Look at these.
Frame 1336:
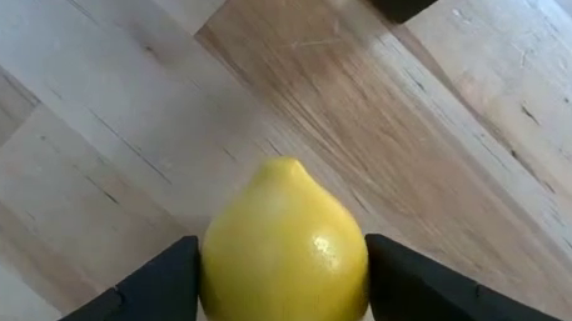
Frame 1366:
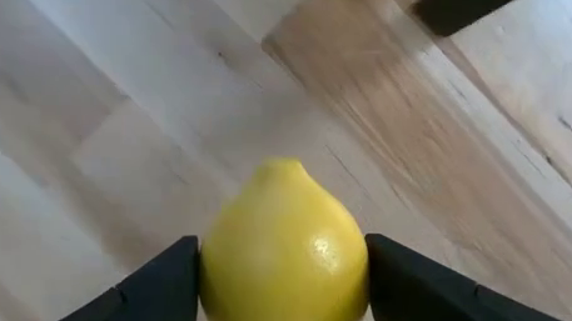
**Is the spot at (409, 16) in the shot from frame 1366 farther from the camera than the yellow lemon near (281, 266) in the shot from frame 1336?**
Yes

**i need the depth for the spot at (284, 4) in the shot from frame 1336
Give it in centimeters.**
About 12.7 centimetres

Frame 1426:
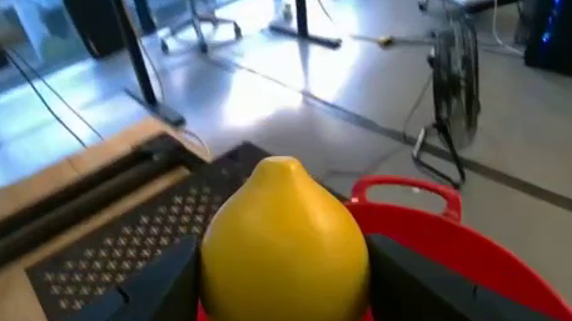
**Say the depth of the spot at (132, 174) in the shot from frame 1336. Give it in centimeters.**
About 11.8 centimetres

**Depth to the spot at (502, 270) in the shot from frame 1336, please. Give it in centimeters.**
About 14.1 centimetres

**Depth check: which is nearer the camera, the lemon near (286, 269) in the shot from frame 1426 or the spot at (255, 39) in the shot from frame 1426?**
The lemon near (286, 269) in the shot from frame 1426

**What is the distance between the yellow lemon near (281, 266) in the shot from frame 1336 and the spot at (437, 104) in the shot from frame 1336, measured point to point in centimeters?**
About 7.9 centimetres

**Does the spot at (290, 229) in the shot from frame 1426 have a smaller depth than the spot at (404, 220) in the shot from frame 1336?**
Yes

